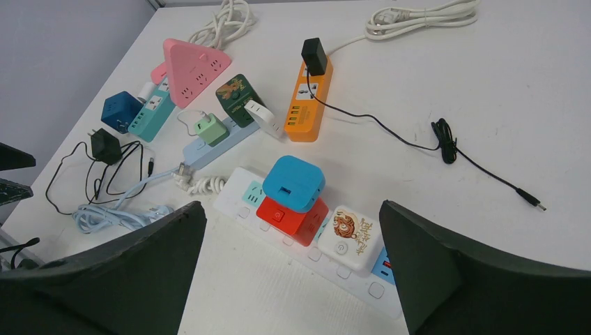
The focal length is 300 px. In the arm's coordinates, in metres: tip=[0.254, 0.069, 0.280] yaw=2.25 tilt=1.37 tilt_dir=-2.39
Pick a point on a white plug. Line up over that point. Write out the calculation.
White plug: pixel (261, 114)
Spot straight below the gripper: (355, 266)
Gap right in the image ≈ -0.118 m
Gap up in the image ≈ 0.222 m
Image right, in the arm's axes = (cos(yaw), sin(yaw)) = (cos(2.25), sin(2.25)) = (-0.628, 0.778)
Image up, in the arm's axes = (-sin(yaw), cos(yaw)) = (-0.778, -0.628)
Move = gap right × image right + gap up × image up = -0.118 × (-0.628, 0.778) + 0.222 × (-0.778, -0.628) = (-0.099, -0.231) m
Goal = tip + move = (0.254, 0.069) + (-0.099, -0.231) = (0.155, -0.162) m
Distance to move = √((-0.099)² + (-0.231)²) = 0.251 m
Lined up to begin with (within 0.02 m)? 0.251 ≥ 0.02, so no
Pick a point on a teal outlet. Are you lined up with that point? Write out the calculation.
Teal outlet: pixel (253, 197)
Spot straight below the gripper: (355, 266)
Gap right in the image ≈ -0.148 m
Gap up in the image ≈ 0.116 m
Image right, in the arm's axes = (cos(yaw), sin(yaw)) = (cos(2.25), sin(2.25)) = (-0.628, 0.778)
Image up, in the arm's axes = (-sin(yaw), cos(yaw)) = (-0.778, -0.628)
Move = gap right × image right + gap up × image up = -0.148 × (-0.628, 0.778) + 0.116 × (-0.778, -0.628) = (0.003, -0.188) m
Goal = tip + move = (0.254, 0.069) + (0.003, -0.188) = (0.257, -0.119) m
Distance to move = √(0.003² + (-0.188)²) = 0.188 m
Lined up (within 0.02 m)? 0.188 ≥ 0.02, so no
